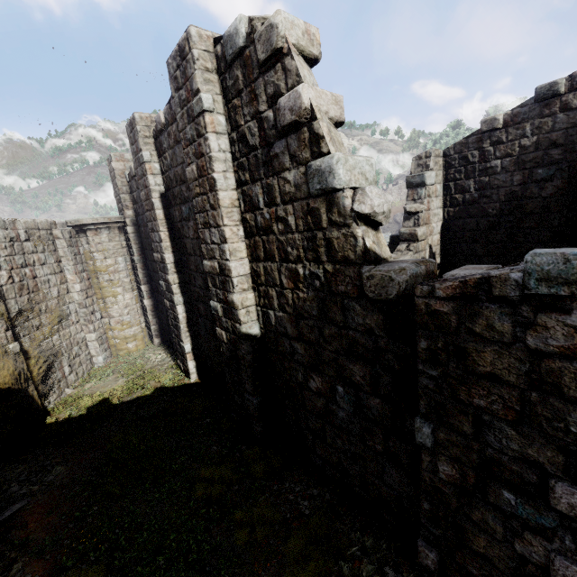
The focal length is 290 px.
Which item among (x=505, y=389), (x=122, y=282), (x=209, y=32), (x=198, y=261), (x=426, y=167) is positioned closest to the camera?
(x=505, y=389)

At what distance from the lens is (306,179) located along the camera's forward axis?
4.13 meters

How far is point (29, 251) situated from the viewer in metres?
9.76

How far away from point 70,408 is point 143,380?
224 cm

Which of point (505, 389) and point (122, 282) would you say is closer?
point (505, 389)

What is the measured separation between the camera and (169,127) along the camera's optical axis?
742cm

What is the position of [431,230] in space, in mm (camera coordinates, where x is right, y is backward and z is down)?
(5522, -11148, -2247)

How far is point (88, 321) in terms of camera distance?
12031 mm

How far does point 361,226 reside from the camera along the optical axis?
365 cm

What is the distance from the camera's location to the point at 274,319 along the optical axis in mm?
5629

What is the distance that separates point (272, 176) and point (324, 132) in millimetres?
1208

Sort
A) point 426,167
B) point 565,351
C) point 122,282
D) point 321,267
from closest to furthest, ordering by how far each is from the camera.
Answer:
1. point 565,351
2. point 321,267
3. point 426,167
4. point 122,282

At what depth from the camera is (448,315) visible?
2.61m

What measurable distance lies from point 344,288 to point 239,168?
3.11 metres

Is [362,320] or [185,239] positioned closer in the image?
[362,320]

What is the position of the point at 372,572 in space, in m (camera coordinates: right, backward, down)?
(1.17, -4.01, 3.94)

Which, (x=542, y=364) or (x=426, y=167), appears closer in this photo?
(x=542, y=364)

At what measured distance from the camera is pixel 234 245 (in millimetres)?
5664

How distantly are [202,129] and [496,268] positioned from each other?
5165 millimetres

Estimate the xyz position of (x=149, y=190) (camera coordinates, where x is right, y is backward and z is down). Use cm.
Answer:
(-418, -866, -294)

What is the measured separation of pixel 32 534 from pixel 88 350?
806 cm

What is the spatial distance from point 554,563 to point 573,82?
11.6 m

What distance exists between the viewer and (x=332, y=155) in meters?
3.64
